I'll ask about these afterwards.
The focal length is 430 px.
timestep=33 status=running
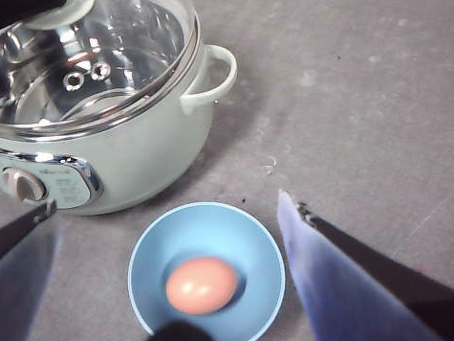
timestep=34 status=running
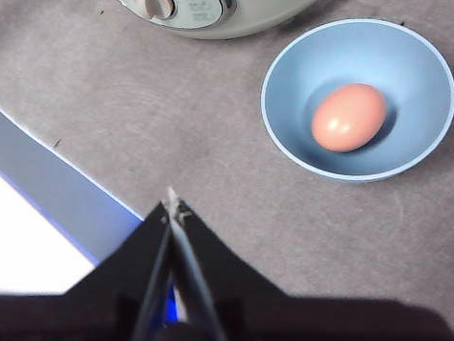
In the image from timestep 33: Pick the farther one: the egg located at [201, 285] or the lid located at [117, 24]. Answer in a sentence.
Out of the egg located at [201, 285] and the lid located at [117, 24], the one further from the camera is the lid.
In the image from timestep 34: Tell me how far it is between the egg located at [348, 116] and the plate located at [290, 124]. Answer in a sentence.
The estimated distance from the plate located at [290, 124] to the egg located at [348, 116] is 4.4 cm.
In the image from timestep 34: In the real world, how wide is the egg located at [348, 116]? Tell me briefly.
Edge to edge, the egg located at [348, 116] spans 5.7 cm.
